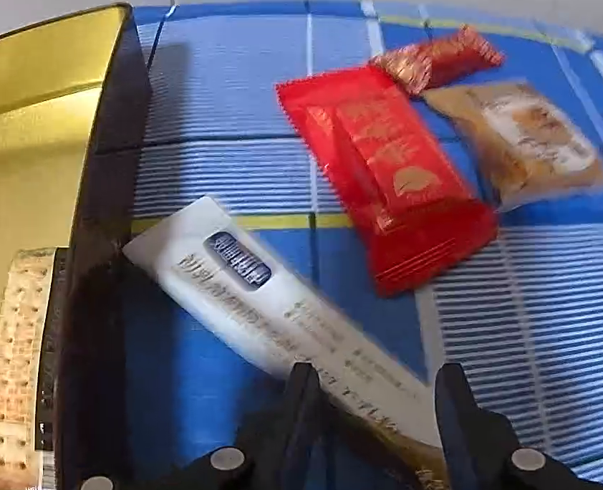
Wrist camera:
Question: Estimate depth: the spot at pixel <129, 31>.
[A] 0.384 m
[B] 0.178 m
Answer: [B]

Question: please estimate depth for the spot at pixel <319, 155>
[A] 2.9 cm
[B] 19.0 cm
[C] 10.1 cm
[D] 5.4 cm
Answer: [B]

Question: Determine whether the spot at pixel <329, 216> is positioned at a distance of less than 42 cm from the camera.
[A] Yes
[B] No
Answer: [A]

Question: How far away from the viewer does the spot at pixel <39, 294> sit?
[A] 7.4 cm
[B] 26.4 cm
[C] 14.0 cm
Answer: [C]

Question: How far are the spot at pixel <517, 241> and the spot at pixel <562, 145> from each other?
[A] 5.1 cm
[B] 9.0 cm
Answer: [A]

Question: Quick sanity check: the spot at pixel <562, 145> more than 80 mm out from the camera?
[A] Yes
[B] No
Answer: [A]

